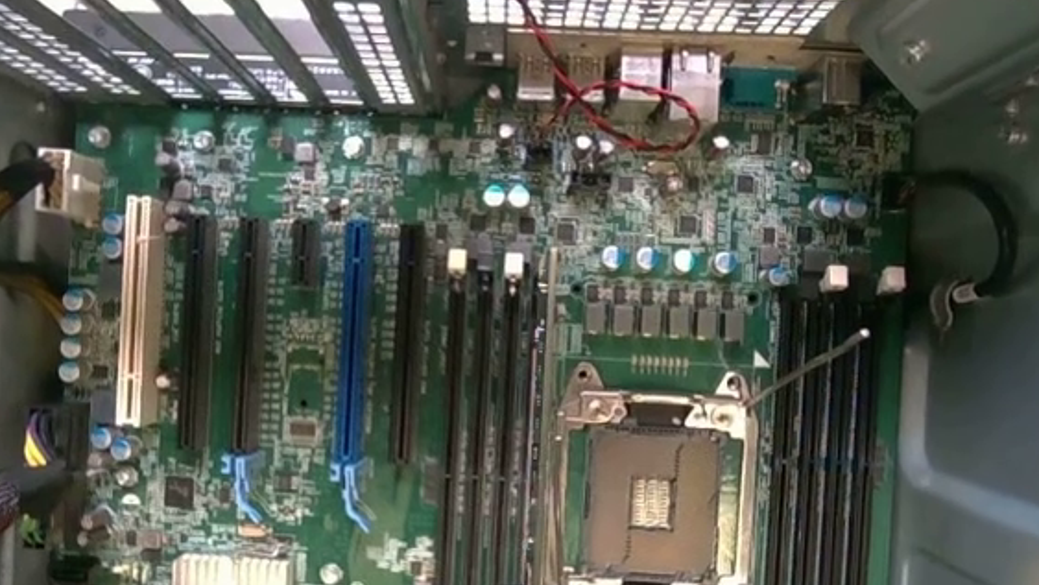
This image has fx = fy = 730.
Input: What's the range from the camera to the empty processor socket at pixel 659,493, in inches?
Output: 10.9 in
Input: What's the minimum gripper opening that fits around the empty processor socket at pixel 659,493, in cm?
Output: 4.8 cm
